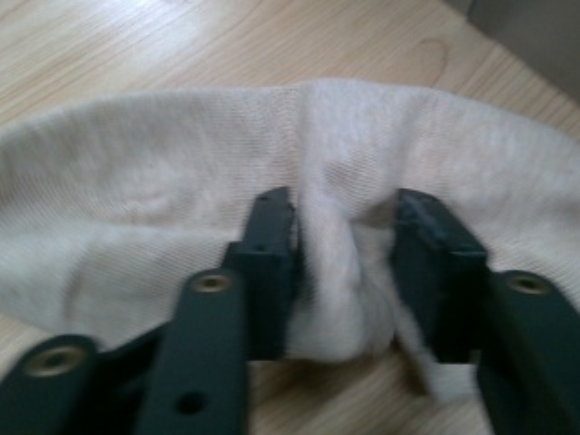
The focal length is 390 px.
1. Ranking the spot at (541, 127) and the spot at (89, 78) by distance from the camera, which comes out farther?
spot at (89, 78)
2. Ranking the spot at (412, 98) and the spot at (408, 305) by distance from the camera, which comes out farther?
spot at (412, 98)
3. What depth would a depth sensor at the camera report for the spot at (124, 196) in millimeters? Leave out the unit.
102
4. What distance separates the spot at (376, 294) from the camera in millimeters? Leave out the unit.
91
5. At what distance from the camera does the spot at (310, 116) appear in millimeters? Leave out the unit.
104
